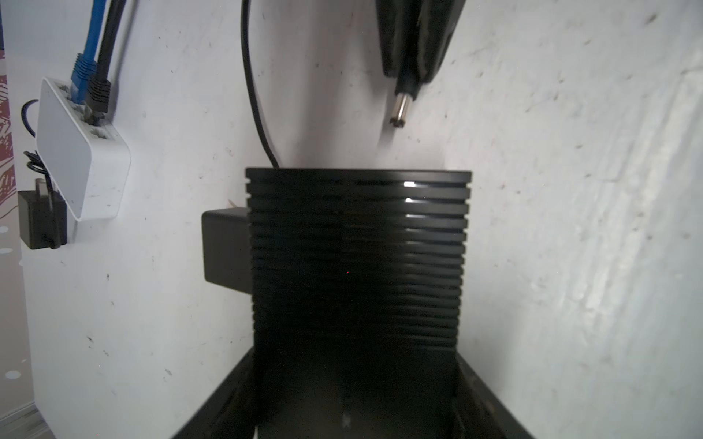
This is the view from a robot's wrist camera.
What's the as-the-crow-flies distance from point (622, 244) to point (357, 393)?
a) 91 mm
b) 46 mm
a) 91 mm
I'd like to know how much farther point (81, 217) is than point (357, 393) from where the camera is.
a) 45 mm
b) 28 mm
c) 74 mm
d) 121 mm
d) 121 mm
Does the camera see point (622, 244) at a greater distance than point (327, 129)?
a) No
b) Yes
a) No
Give me the depth of point (609, 94).
a) 28 mm
b) 18 mm
c) 72 mm
d) 45 mm
c) 72 mm
From the camera, how far is point (490, 308)?
a) 43 mm
b) 20 mm
c) 92 mm
d) 9 mm
c) 92 mm
Find the depth of point (184, 307).
a) 279 mm
b) 182 mm
b) 182 mm
If you measured straight from point (327, 129) to point (609, 94) with a ruler, what would you get?
a) 59 mm
b) 36 mm
c) 157 mm
d) 96 mm
d) 96 mm
